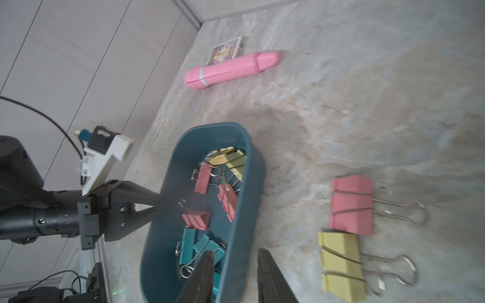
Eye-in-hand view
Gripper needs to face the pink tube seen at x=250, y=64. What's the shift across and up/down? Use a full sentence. The sideways and vertical offset from the gripper's axis to the pink tube is 2.3 centimeters to the right and 9.5 centimeters up.
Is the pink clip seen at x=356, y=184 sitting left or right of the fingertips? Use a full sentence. To grasp the pink clip seen at x=356, y=184, the jaws have to slide right.
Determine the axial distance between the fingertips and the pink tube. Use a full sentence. Along the tool axis, the pink tube sits beyond the tool tip by 27.4 centimeters.
